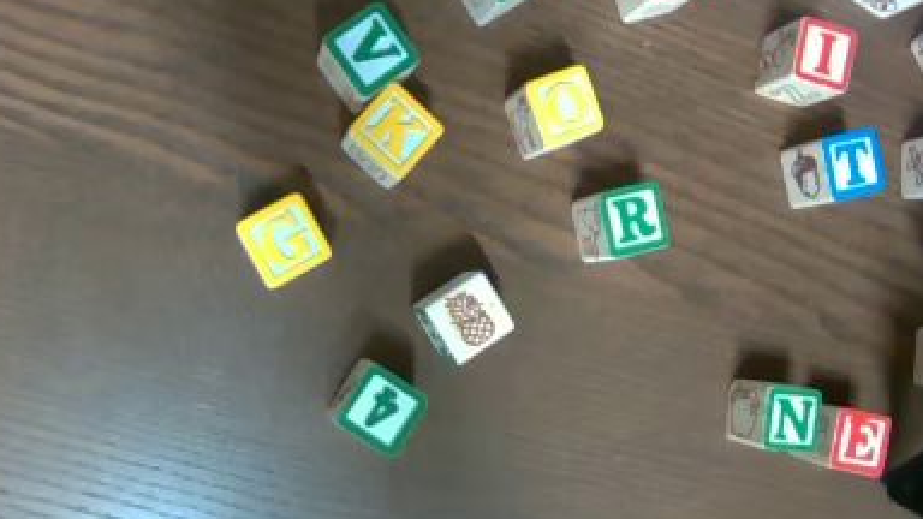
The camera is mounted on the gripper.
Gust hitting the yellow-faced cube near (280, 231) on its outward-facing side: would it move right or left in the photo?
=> right
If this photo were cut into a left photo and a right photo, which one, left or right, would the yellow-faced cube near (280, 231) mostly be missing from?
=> right
